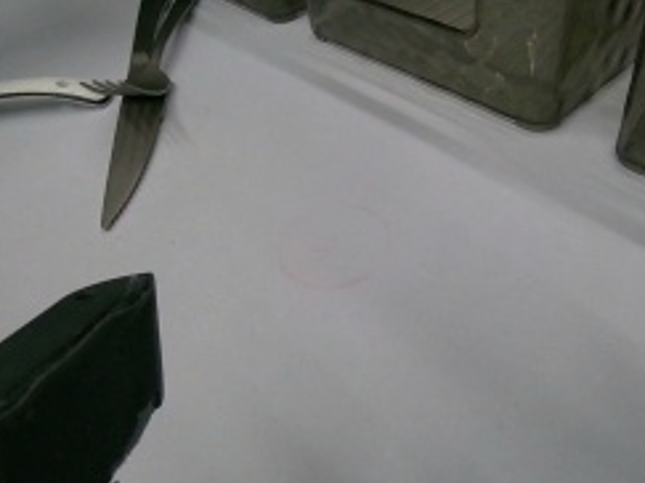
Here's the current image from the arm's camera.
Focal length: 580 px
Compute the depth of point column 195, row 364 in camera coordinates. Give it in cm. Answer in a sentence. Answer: The camera is separated from point column 195, row 364 by 17.8 cm.
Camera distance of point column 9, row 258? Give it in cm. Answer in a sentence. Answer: The range from the camera to point column 9, row 258 is 22.8 cm.
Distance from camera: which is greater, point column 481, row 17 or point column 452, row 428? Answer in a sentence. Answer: Comparing how far point column 481, row 17 and point column 452, row 428 are from the camera, the farther is point column 481, row 17.
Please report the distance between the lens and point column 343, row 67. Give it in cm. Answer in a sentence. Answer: From the lens, point column 343, row 67 is about 27.9 cm away.
